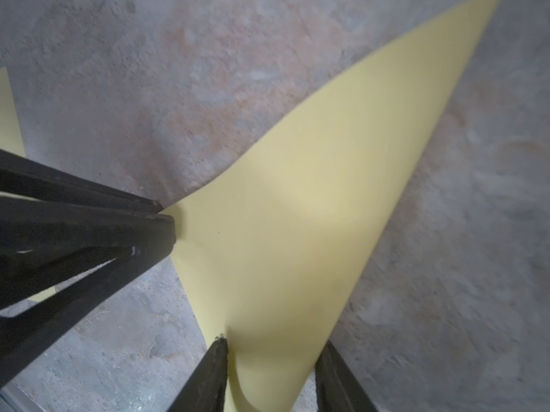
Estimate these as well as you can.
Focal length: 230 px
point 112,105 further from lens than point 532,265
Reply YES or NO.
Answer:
YES
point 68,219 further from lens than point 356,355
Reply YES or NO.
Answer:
NO
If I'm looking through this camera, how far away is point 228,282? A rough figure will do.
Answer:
10 cm
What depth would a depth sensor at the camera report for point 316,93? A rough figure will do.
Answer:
9 cm
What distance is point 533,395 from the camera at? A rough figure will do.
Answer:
8 cm
